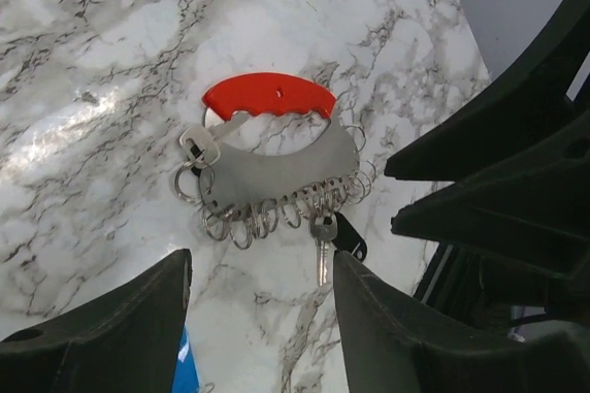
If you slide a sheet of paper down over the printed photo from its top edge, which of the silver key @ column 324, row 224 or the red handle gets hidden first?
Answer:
the red handle
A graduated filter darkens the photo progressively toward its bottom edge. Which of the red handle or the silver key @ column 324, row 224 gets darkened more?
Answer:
the silver key
